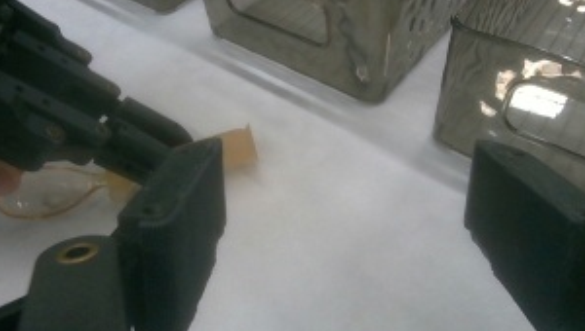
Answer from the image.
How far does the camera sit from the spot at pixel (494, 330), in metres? 0.172 m.
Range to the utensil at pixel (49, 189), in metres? 0.240 m.
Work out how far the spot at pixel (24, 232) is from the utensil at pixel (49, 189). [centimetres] 2.7 cm.
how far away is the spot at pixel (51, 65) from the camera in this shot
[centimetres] 19.1 cm.
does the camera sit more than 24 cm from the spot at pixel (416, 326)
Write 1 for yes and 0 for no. 0
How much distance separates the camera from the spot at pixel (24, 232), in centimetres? 22.3 cm.
